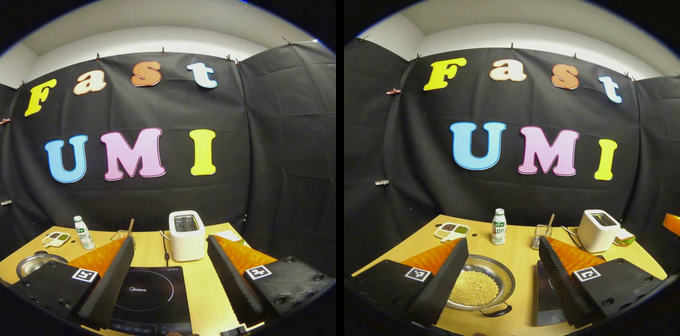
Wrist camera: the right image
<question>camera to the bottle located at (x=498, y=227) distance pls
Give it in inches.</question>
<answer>Its depth is about 23.6 inches.</answer>
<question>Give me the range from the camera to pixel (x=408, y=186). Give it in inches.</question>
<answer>The depth is 32.1 inches.</answer>
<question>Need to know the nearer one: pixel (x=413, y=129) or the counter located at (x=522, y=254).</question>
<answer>The closer one is the counter located at (x=522, y=254).</answer>
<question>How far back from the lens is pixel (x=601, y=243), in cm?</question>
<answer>Around 46.8 centimeters.</answer>
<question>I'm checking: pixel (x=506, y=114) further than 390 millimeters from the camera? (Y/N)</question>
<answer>Y</answer>
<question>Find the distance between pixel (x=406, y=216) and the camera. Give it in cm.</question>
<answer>It's about 81.1 centimeters away.</answer>
